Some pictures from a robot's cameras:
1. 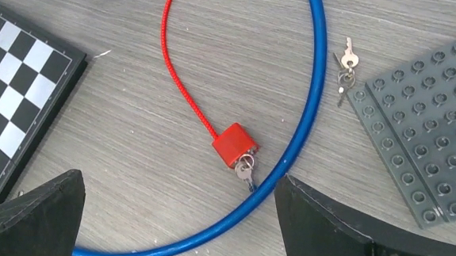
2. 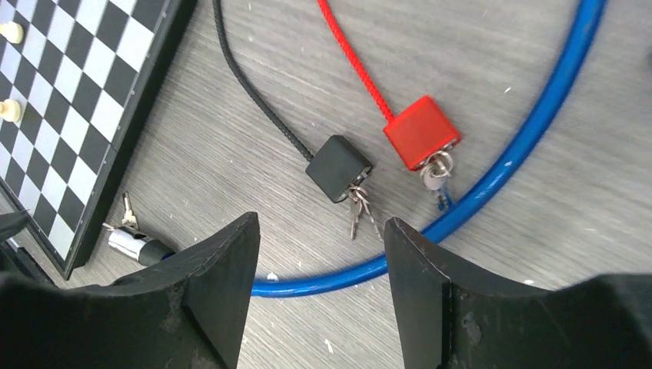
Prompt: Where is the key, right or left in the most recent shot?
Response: left

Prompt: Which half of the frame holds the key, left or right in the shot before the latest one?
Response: right

